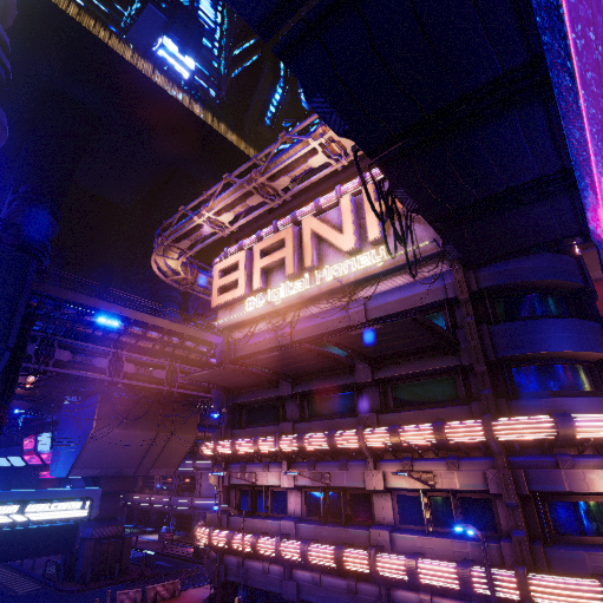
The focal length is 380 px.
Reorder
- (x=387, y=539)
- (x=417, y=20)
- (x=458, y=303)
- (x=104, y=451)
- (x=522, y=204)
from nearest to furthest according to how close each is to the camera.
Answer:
(x=417, y=20)
(x=522, y=204)
(x=387, y=539)
(x=458, y=303)
(x=104, y=451)

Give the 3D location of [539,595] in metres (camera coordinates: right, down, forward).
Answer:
(7.17, 8.93, 11.96)

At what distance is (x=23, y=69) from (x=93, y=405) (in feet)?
202

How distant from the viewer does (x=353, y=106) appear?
9178 mm

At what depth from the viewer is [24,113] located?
65703 millimetres

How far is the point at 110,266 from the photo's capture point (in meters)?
77.0

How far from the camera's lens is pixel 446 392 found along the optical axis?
16854mm

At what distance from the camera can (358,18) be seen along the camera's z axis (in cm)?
745

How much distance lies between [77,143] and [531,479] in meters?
80.4

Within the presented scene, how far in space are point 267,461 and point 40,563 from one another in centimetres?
2980

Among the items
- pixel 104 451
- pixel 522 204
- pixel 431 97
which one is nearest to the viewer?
pixel 431 97

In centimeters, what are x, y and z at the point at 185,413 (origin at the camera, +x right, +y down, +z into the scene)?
(-1120, 1079, 3536)

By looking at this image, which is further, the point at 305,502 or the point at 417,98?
the point at 305,502

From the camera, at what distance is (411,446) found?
16.0 m

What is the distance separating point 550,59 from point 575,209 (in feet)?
24.1

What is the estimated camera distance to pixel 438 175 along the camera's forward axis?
11533 millimetres

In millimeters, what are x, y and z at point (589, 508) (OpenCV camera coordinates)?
(9591, 6953, 13398)

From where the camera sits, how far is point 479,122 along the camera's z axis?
9.42 metres

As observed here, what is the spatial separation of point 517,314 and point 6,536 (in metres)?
18.9

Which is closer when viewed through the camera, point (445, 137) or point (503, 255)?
point (445, 137)

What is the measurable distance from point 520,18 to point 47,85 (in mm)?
78068

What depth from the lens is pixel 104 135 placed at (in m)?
71.1

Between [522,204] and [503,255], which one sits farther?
[503,255]
